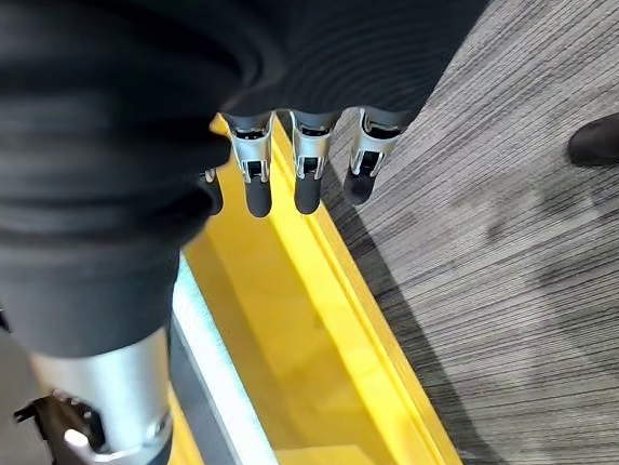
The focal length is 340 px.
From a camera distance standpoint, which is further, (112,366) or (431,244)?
(431,244)

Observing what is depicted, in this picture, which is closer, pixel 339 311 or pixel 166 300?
pixel 166 300

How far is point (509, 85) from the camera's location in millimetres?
558

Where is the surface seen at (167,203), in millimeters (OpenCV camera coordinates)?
(-25, -5, 59)

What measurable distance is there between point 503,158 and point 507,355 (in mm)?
335

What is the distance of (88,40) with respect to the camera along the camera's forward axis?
0.041 metres

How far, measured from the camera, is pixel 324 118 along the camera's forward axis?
0.130m

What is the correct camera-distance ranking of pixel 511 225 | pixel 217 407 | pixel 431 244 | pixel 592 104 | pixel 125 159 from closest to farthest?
pixel 125 159
pixel 592 104
pixel 511 225
pixel 431 244
pixel 217 407

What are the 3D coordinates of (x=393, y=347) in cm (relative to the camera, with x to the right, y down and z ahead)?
(13.7, 18.8, 55.3)

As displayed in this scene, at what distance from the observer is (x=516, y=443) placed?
2.029ft

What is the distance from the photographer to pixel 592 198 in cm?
51.5

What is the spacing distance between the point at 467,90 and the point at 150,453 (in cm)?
65.6

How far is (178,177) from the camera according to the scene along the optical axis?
5.8 centimetres

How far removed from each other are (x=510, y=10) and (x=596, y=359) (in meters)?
0.535

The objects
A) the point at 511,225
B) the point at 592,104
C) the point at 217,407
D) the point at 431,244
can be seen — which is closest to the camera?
the point at 592,104

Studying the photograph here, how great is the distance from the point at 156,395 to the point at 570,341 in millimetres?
663

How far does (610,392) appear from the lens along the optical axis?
20.68 inches

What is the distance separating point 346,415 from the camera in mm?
598

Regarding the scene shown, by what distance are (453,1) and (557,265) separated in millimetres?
605

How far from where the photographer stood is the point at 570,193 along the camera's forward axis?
1.737 ft

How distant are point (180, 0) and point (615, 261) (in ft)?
2.117

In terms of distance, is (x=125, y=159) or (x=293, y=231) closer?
(x=125, y=159)

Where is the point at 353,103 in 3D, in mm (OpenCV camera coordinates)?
(11, -32, 88)
